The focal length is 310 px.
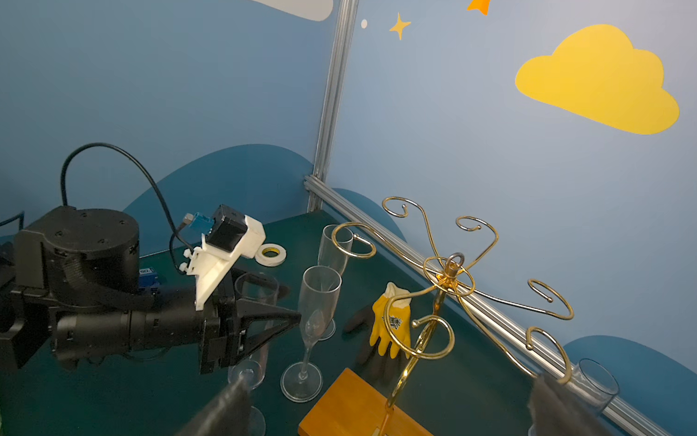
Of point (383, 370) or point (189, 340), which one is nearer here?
point (189, 340)

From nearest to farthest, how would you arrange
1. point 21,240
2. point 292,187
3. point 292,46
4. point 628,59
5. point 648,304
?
point 21,240
point 628,59
point 648,304
point 292,46
point 292,187

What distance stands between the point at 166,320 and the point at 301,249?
1.774 feet

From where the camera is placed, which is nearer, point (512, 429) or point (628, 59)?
point (628, 59)

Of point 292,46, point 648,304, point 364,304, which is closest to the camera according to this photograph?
point 648,304

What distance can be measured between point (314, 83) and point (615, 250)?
798 millimetres

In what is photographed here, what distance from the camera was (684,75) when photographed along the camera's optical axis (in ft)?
1.315

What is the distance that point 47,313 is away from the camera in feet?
0.971

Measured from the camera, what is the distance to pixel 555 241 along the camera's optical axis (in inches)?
22.64

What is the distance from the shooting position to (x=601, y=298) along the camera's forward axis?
537 mm

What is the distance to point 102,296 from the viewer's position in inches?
11.23

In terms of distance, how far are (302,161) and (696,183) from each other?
887mm

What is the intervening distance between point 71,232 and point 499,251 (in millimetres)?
681

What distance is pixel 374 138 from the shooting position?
33.93 inches

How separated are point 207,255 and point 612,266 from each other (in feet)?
2.112

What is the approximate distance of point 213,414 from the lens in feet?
0.268

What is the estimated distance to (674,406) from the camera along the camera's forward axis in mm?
487

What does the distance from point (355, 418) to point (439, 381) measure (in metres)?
0.192

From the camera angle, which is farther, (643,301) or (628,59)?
(643,301)

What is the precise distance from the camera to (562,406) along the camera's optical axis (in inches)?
2.87

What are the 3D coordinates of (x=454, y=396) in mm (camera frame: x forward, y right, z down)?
(567, 201, 310)

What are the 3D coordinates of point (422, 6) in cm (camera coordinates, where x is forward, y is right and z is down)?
(68.3, 17.0, -44.9)

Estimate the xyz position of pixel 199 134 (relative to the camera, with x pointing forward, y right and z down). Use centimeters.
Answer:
(75.2, -33.3, -17.9)
